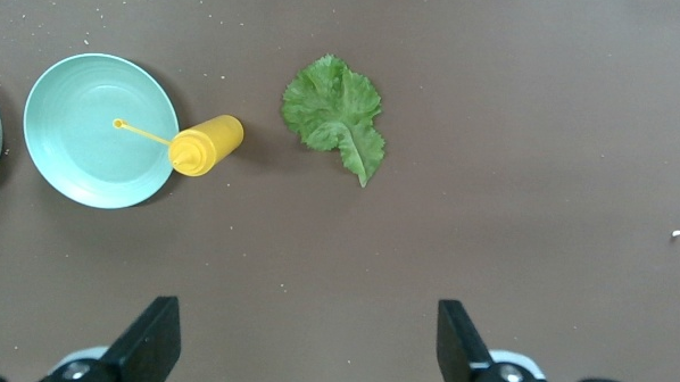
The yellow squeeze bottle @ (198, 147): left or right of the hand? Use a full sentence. Aligning the TCP with the yellow squeeze bottle @ (198, 147) requires a shift to the left.
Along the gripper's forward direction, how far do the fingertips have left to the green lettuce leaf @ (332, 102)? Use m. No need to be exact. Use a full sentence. In the pointing direction, the distance still to close between the jaws and the green lettuce leaf @ (332, 102) is 0.41 metres.
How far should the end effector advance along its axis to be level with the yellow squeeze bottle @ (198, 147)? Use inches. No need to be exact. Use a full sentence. The forward distance from the fingertips along the gripper's axis to the yellow squeeze bottle @ (198, 147) is 11 inches.
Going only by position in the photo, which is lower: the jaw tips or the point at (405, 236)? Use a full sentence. The jaw tips are lower in the photo.
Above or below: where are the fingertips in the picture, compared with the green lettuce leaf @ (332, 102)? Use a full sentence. The fingertips appear below the green lettuce leaf @ (332, 102) in the picture.
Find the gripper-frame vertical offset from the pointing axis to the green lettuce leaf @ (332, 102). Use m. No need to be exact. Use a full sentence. The gripper's vertical error to the green lettuce leaf @ (332, 102), expressed in its own frame, is 0.07 metres up.
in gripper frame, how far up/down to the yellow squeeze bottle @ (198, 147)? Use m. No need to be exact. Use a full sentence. The TCP, moving up or down in the gripper's own frame to center on the yellow squeeze bottle @ (198, 147), needs to go 0.03 metres up.
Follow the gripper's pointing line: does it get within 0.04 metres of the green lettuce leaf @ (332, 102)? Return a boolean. false
